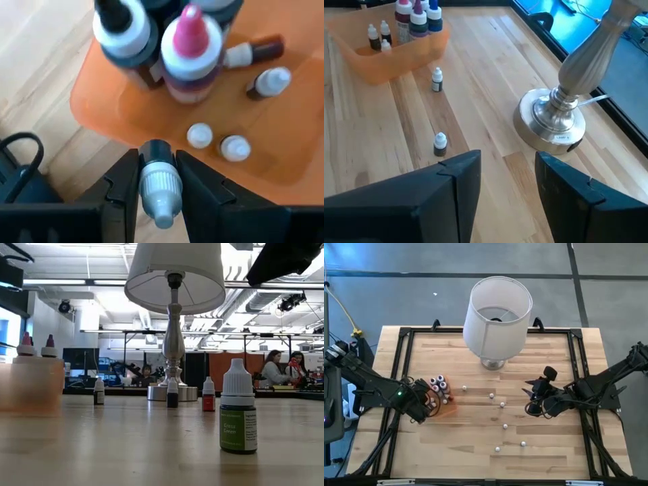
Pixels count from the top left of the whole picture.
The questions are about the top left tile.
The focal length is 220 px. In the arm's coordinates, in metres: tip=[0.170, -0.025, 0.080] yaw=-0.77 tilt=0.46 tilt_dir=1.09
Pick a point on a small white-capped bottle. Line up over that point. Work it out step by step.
Small white-capped bottle: pixel (157, 182)
Where the gripper would land: (160, 161)
Offset right in the picture ≈ 0.000 m
Offset up in the picture ≈ -0.004 m
Picture right, in the arm's axes = (cos(yaw), sin(yaw)) = (cos(-0.77), sin(-0.77)) = (0.718, -0.696)
Picture up, in the arm's axes = (-sin(yaw), cos(yaw)) = (0.696, 0.718)
Move = offset right * picture right + offset up * picture up = 0.000 * (0.718, -0.696) + (-0.004) * (0.696, 0.718) = (-0.003, -0.003) m
New position = tip + move = (0.170, -0.025) + (-0.003, -0.003) = (0.167, -0.028) m
Length of the move = sqrt((-0.003)^2 + (-0.003)^2) = 0.004 m
Already lined up (within 0.02 m)? 0.004 < 0.02, so yes
